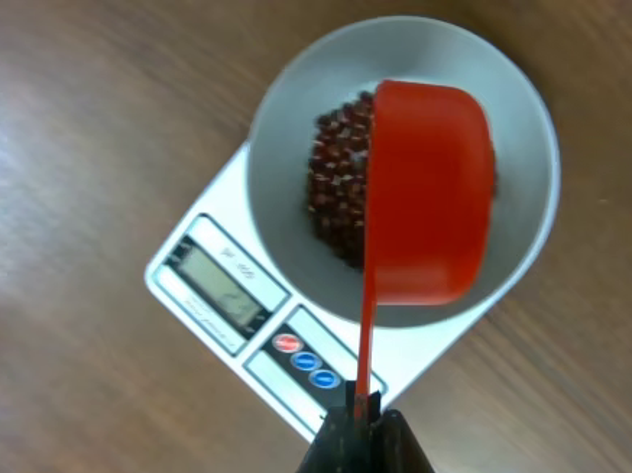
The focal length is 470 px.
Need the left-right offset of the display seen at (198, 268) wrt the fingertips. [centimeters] left: 10.0 cm
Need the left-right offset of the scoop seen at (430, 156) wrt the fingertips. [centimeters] right: 1.2 cm
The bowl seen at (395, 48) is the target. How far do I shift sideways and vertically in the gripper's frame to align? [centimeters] right: 0.8 cm; up: 7.0 cm
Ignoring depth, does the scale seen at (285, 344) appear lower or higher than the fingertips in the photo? higher
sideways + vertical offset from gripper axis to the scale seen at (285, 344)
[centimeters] left: 5.1 cm; down: 8.3 cm
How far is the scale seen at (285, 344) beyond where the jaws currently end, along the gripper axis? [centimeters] approx. 14.9 cm
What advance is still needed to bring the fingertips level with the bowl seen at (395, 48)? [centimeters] approx. 13.5 cm
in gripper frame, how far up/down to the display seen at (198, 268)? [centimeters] down: 4.4 cm
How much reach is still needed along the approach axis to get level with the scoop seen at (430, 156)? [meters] approx. 0.027 m
